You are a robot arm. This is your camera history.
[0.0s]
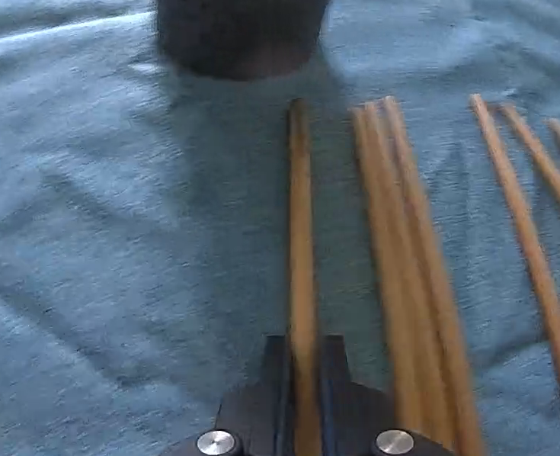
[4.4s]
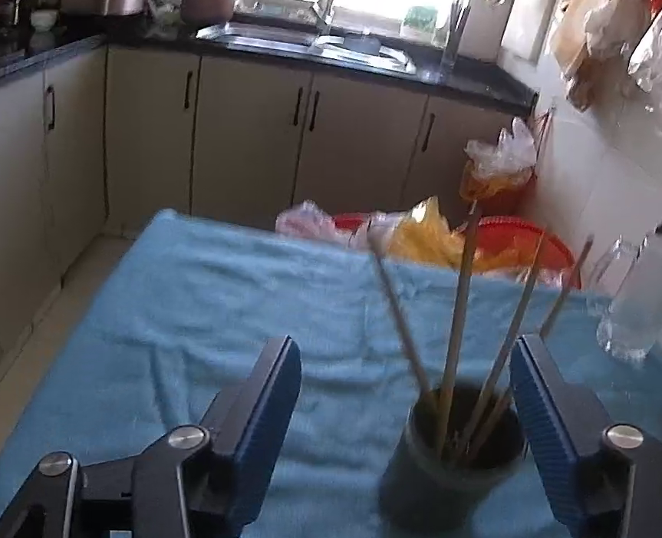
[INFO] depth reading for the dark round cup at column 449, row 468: 10 inches
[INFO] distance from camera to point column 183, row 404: 15 inches
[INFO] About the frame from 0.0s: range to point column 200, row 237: 6 inches
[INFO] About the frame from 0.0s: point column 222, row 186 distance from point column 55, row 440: 4 inches
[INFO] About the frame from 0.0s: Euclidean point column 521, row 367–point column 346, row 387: 3 inches
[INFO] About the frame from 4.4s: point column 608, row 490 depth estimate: 3 inches
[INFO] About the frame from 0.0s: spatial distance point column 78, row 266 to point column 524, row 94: 8 inches
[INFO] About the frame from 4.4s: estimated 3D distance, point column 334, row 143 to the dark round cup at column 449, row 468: 52 inches
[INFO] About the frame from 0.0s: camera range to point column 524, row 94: 8 inches
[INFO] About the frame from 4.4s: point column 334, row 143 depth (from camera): 58 inches
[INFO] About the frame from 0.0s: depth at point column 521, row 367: 5 inches
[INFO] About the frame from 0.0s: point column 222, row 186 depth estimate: 6 inches
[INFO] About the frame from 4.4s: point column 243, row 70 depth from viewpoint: 54 inches
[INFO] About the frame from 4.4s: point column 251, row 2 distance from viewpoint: 70 inches
